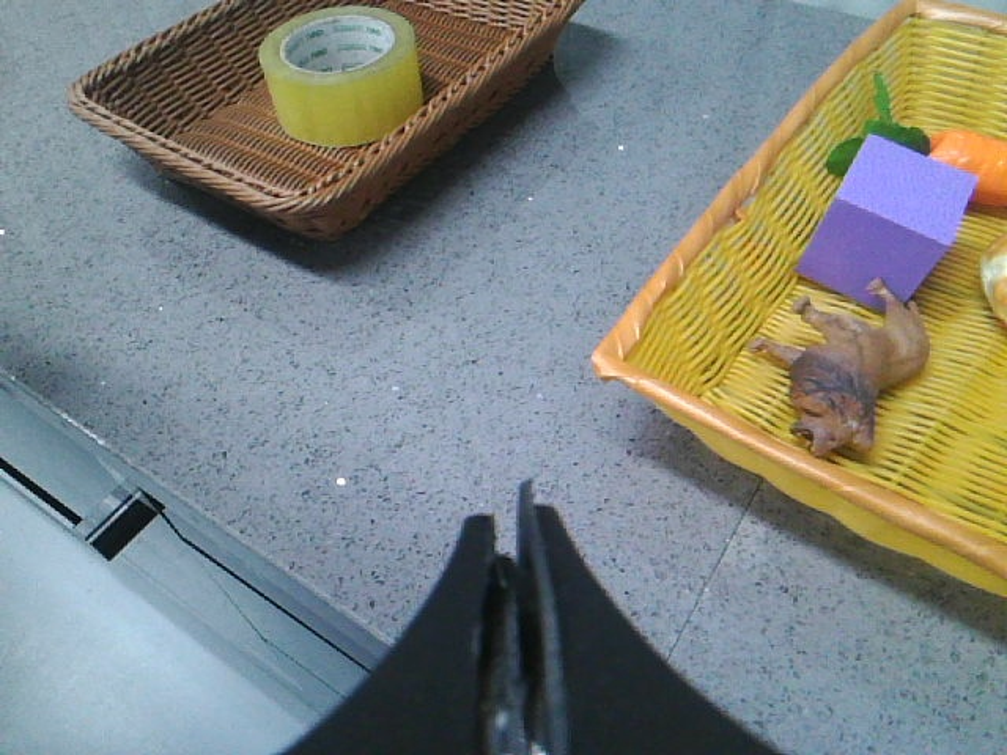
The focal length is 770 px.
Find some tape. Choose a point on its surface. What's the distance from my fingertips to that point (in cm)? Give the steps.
Where the fingertips would meet: pixel (518, 571), depth: about 11.7 cm
Tape: pixel (357, 46), depth: about 58.0 cm
Ahead = object depth - fingertip depth = 58.0 - 11.7 = 46.3 cm
Right of the fingertips: about -10.8 cm
Down from the fingertips: about -26.5 cm
Straight-line distance = sqrt(ahead^2 + right^2 + down^2) = sqrt(46.3^2 + (-10.8)^2 + (-26.5)^2) = 54.4 cm
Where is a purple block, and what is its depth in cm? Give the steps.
Pixel: (892, 219)
Edge pixels: (853, 298), (924, 156)
Apparent span = sqrt((924 - 853)^2 + (298 - 156)^2) = 159 px
Physical span: about 8.1 cm
Depth = focal length * physical span / apparent span = 770 * 8.1 / 159 = 39.2 cm
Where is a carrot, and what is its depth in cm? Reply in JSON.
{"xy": [977, 153], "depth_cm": 45.0}
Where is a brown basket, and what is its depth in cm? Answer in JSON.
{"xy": [183, 98], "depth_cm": 58.5}
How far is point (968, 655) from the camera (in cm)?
31.9
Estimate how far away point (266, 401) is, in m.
0.428
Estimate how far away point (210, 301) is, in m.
0.483
